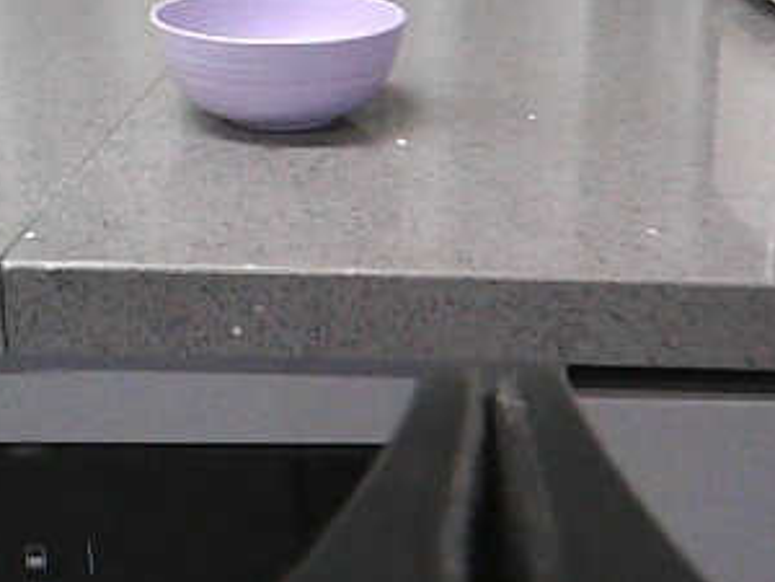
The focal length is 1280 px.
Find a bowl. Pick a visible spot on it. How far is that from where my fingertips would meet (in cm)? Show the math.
Where the fingertips would meet: pixel (498, 461), depth ≈ 12.0 cm
Bowl: pixel (269, 58), depth ≈ 63.2 cm
Ahead = object depth - fingertip depth = 63.2 - 12.0 = 51.2 cm
Right of the fingertips ≈ -11.2 cm
Down from the fingertips ≈ -7.0 cm
Straight-line distance = √(ahead² + right² + down²) = √(51.2² + (-11.2)² + (-7.0)²) = 52.9 cm
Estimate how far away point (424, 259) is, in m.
0.53
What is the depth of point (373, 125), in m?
0.70
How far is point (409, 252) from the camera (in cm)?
53.4
